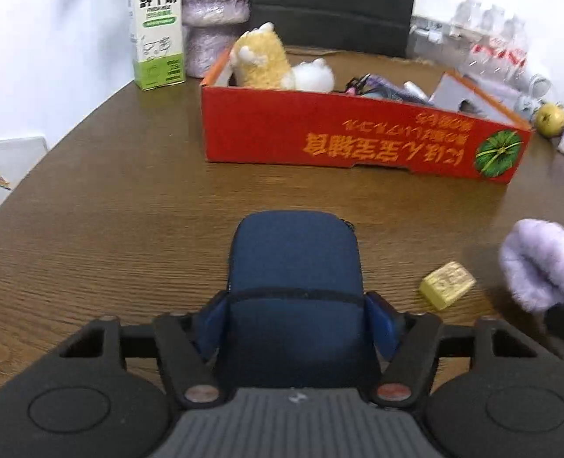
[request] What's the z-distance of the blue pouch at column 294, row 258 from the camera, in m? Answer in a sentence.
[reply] The blue pouch at column 294, row 258 sits 0.155 m from the camera.
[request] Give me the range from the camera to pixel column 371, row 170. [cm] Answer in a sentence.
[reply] Seen from the camera, pixel column 371, row 170 lies at a depth of 29.0 cm.
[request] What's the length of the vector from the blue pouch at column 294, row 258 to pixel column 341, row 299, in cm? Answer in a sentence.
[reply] In the real scene, the blue pouch at column 294, row 258 and pixel column 341, row 299 are separated by 3.1 cm, point to point.
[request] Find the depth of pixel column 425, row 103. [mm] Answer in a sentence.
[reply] Looking through the camera, pixel column 425, row 103 is about 297 mm away.
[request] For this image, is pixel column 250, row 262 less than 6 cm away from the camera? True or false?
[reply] false
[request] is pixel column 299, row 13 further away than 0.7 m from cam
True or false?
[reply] false
